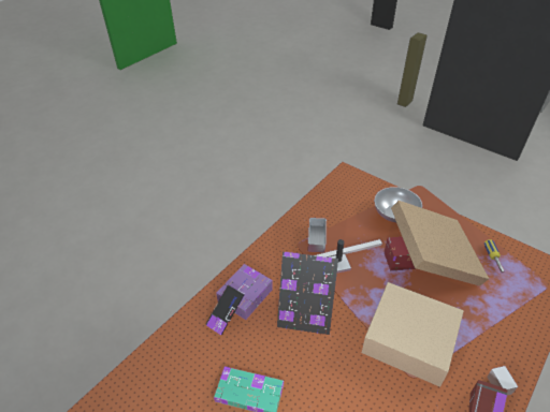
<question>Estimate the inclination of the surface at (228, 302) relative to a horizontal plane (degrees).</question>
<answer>31</answer>
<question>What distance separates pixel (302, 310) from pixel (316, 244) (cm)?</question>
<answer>19</answer>
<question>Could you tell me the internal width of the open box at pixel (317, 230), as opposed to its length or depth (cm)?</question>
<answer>4</answer>
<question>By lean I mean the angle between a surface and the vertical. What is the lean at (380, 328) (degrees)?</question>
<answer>90</answer>
